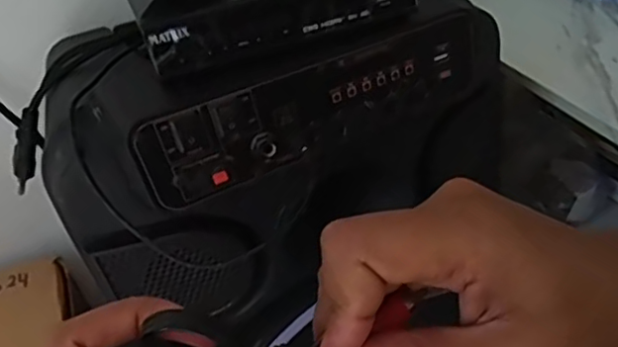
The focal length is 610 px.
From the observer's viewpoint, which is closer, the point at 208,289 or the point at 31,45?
the point at 208,289

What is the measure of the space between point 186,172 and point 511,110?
1.504 feet

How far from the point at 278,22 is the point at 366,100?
0.077 metres

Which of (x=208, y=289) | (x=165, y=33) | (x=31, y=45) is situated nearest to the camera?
(x=165, y=33)

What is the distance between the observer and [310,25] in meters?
0.382

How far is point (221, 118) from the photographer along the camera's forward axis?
37.2 cm

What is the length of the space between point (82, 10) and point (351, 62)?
287 mm

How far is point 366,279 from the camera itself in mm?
173

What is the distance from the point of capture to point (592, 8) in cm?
64.7

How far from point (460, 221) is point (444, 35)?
26.9 cm

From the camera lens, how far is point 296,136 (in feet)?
1.281

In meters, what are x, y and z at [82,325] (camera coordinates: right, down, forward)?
(-0.059, 0.041, 0.168)

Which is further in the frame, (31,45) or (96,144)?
(31,45)

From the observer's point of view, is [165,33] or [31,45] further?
[31,45]

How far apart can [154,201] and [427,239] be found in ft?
0.787

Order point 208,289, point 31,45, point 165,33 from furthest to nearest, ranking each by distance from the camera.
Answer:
1. point 31,45
2. point 208,289
3. point 165,33

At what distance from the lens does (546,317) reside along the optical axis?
17.9cm

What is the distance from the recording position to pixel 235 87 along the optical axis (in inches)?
14.93

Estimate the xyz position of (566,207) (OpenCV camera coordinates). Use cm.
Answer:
(32.0, 4.1, 72.2)

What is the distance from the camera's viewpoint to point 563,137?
0.708 meters

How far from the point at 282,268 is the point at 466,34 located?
21.2cm

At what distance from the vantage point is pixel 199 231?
16.36 inches

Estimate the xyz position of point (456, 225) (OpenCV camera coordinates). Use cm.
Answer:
(4.3, 1.5, 17.2)
